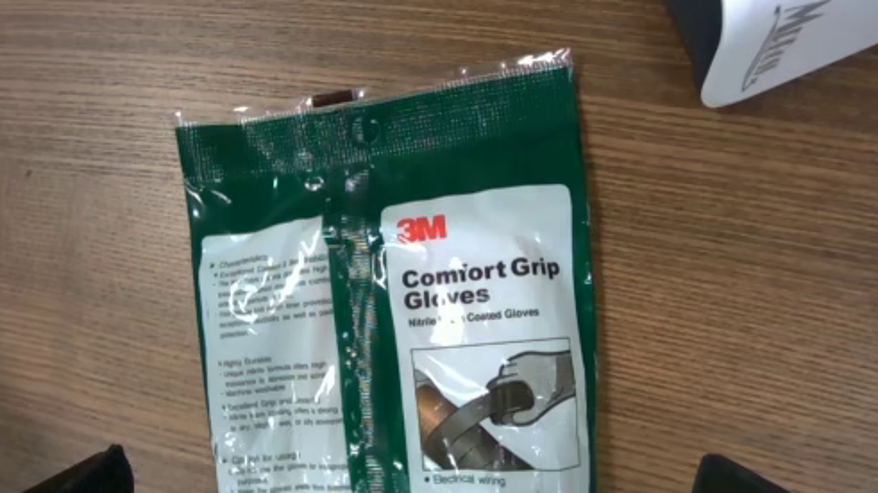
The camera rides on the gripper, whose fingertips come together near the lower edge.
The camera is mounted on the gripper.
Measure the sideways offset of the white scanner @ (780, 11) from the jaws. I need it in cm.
8.6 cm to the right
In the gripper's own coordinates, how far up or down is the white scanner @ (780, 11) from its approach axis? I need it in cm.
7.0 cm up
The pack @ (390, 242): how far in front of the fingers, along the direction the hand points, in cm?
10.4 cm
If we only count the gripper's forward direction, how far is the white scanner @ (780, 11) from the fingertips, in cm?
7.6 cm
